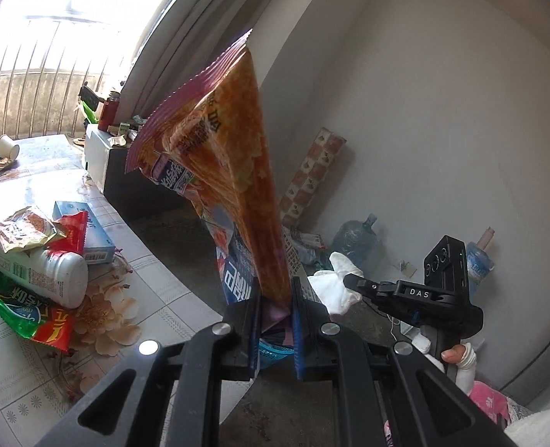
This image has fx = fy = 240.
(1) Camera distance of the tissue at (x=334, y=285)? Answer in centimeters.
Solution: Maybe 30.8 cm.
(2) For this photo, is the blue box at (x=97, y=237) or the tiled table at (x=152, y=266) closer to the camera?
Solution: Should be the blue box.
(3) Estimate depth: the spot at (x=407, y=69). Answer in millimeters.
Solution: I'd estimate 1176 mm.
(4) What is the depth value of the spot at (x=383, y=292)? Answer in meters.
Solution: Roughly 0.240 m.
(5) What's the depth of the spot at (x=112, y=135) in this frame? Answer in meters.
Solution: Approximately 0.821 m.
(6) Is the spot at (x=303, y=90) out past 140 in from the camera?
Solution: No.
